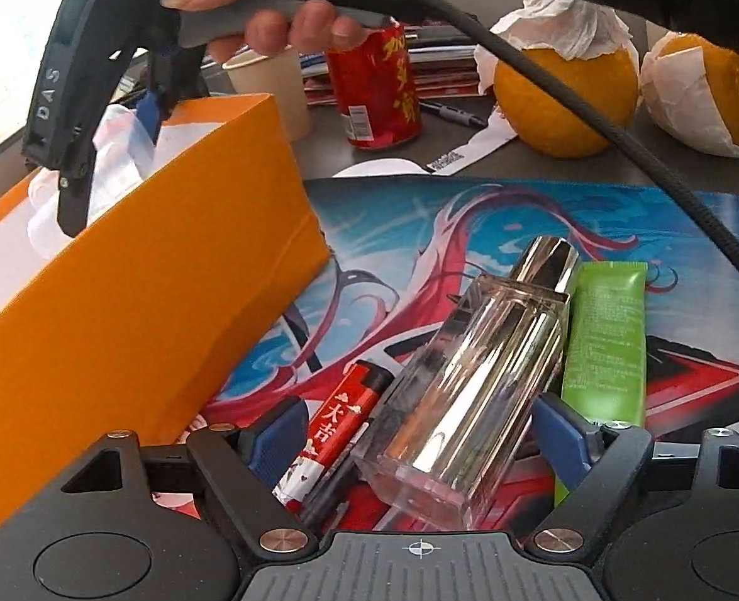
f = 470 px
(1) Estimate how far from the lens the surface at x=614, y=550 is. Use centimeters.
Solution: around 5.2 cm
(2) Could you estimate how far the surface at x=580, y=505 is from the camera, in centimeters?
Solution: around 6.6 cm
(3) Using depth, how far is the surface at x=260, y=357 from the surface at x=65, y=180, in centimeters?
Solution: around 12.9 cm
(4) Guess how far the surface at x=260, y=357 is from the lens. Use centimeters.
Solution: around 22.6 cm
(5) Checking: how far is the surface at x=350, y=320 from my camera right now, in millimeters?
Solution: around 229 mm
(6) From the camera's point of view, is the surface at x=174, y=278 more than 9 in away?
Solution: no
